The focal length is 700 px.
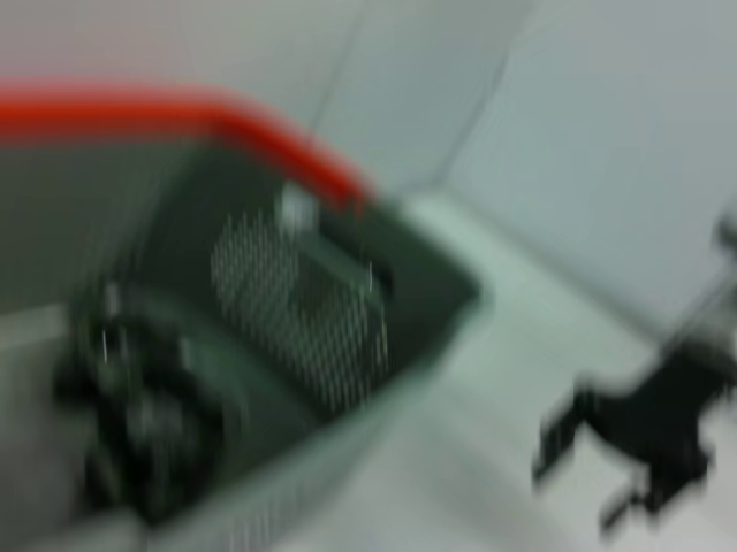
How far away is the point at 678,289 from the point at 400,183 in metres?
0.383

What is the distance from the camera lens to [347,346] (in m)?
0.505

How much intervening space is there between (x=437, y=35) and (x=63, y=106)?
18.56 inches

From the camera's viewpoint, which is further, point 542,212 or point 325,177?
point 542,212

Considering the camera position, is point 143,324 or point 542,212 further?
point 542,212

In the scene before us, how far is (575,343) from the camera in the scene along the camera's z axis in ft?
2.592

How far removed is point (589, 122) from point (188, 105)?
586mm

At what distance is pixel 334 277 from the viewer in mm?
499

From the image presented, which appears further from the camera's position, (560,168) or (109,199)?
(560,168)

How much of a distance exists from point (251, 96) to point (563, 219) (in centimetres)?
51.8

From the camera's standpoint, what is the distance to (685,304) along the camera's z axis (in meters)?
0.905

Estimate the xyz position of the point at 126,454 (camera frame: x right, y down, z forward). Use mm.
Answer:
(-129, 96, 388)

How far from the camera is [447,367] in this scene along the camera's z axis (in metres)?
0.651

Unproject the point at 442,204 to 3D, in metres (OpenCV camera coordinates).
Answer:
(0.110, -0.103, 0.940)

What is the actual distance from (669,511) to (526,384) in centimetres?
16.2

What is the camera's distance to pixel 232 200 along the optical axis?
0.523 m

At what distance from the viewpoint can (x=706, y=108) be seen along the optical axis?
82.0 cm

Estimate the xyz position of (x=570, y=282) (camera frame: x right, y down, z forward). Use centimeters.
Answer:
(27.0, 0.2, 90.9)

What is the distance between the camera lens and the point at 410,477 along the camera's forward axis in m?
0.523

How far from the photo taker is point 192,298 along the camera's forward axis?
564mm

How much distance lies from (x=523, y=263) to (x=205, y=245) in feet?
1.572
